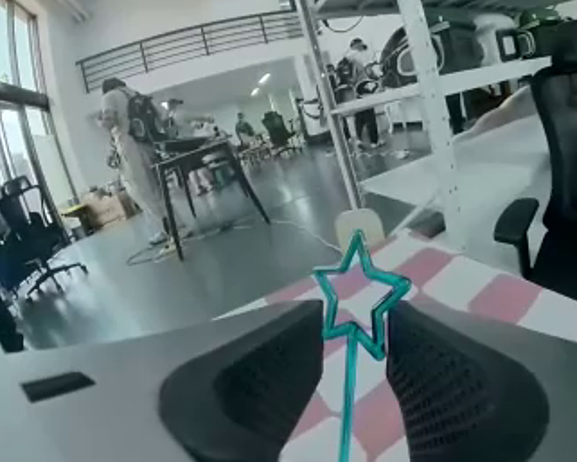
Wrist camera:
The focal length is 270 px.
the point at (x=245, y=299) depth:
149.4 cm.
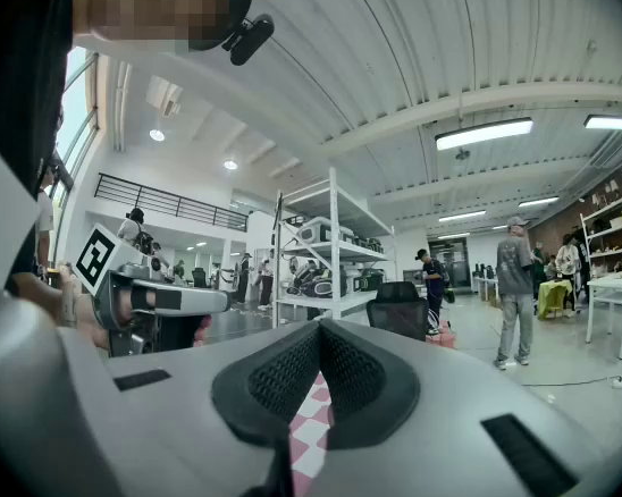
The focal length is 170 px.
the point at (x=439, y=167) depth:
228.8 cm.
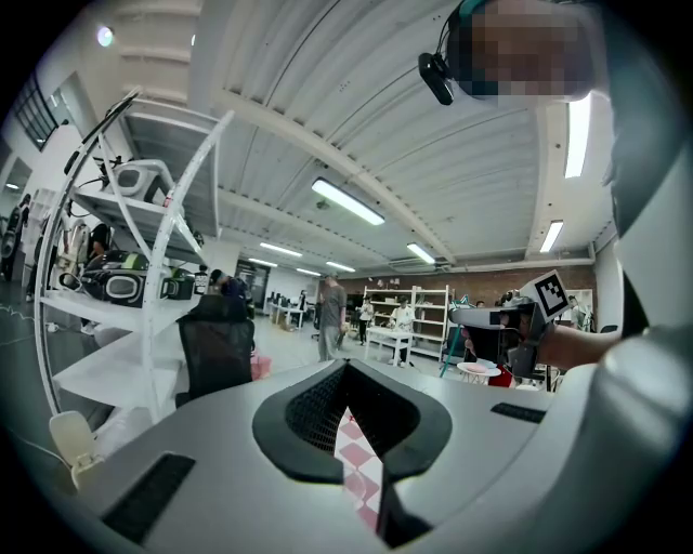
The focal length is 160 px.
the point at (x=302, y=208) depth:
298.4 cm.
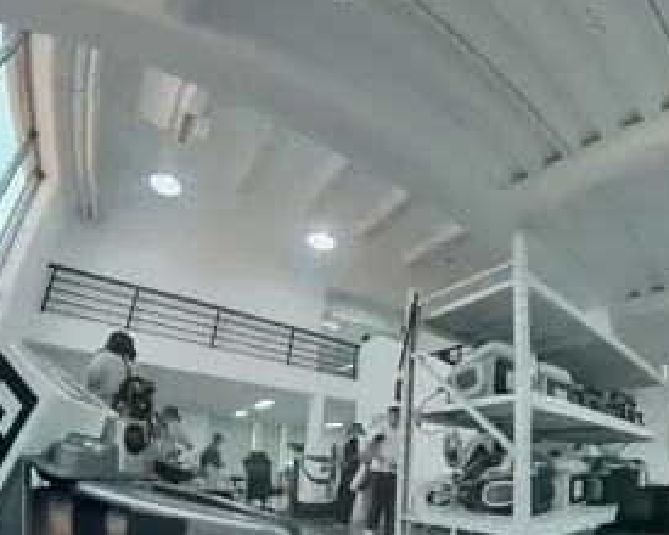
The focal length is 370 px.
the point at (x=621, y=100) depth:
150.2 cm.
